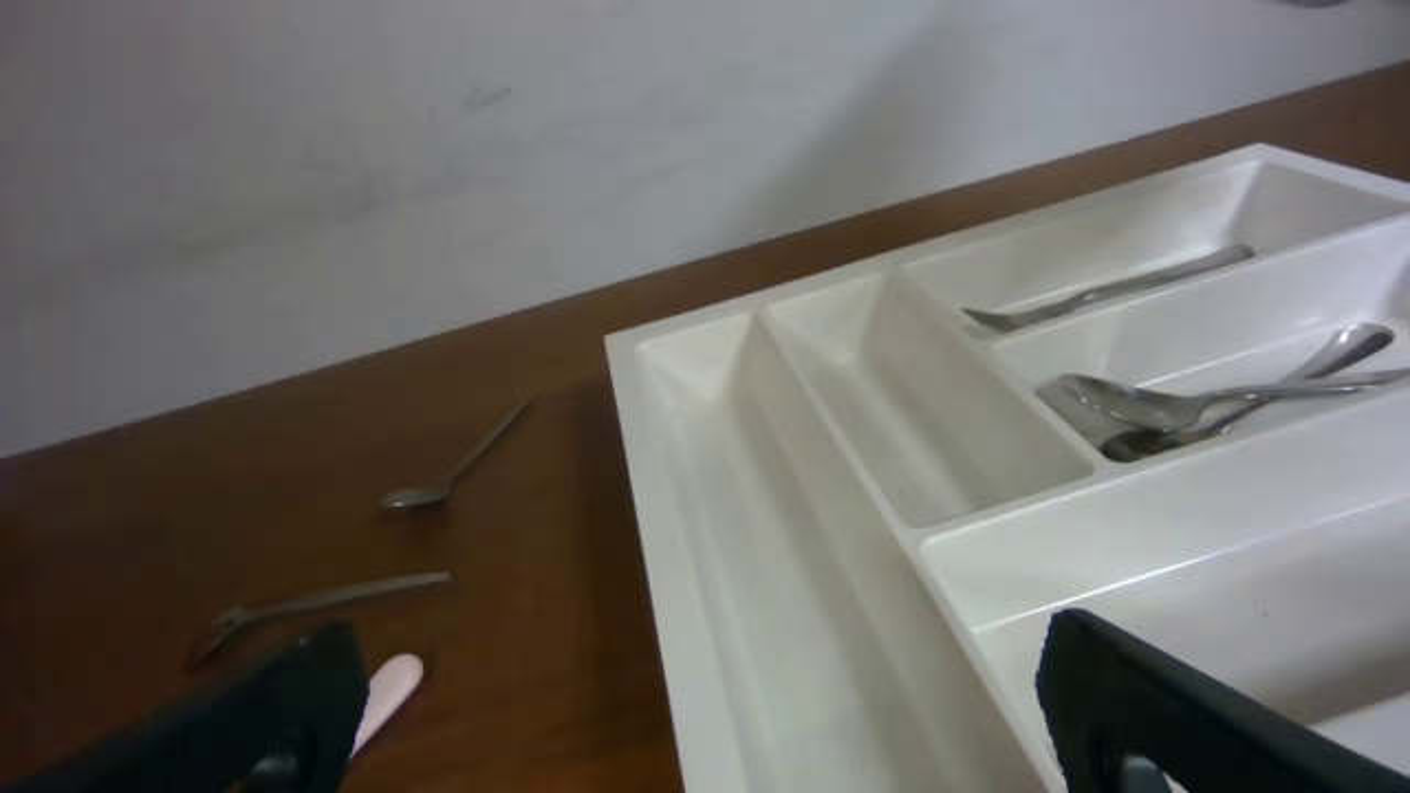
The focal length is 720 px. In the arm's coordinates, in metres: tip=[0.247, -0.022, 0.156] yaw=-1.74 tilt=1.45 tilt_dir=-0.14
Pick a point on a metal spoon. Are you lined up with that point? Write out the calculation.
Metal spoon: pixel (1153, 408)
Where the gripper would land if lowered straight down: below the picture
Offset right in the picture ≈ 0.179 m
Offset up in the picture ≈ 0.211 m
Picture right, in the arm's axes = (cos(yaw), sin(yaw)) = (cos(-1.74), sin(-1.74)) = (-0.168, -0.986)
Picture up, in the arm's axes = (-sin(yaw), cos(yaw)) = (0.986, -0.168)
Move = offset right * picture right + offset up * picture up = 0.179 * (-0.168, -0.986) + 0.211 * (0.986, -0.168) = (0.178, -0.212) m
Goal = tip + move = (0.247, -0.022) + (0.178, -0.212) = (0.425, -0.234) m
Length of the move = sqrt(0.178^2 + (-0.212)^2) = 0.277 m
Lined up (within 0.02 m)? 0.277 >= 0.02, so no
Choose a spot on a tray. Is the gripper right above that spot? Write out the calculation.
Tray: pixel (884, 507)
Where the gripper would land if lowered straight down: below the picture
Offset right in the picture ≈ 0.043 m
Offset up in the picture ≈ 0.140 m
Picture right, in the arm's axes = (cos(yaw), sin(yaw)) = (cos(-1.74), sin(-1.74)) = (-0.168, -0.986)
Picture up, in the arm's axes = (-sin(yaw), cos(yaw)) = (0.986, -0.168)
Move = offset right * picture right + offset up * picture up = 0.043 * (-0.168, -0.986) + 0.140 * (0.986, -0.168) = (0.131, -0.066) m
Goal = tip + move = (0.247, -0.022) + (0.131, -0.066) = (0.378, -0.088) m
Length of the move = sqrt(0.131^2 + (-0.066)^2) = 0.147 m
Lined up (within 0.02 m)? 0.147 >= 0.02, so no
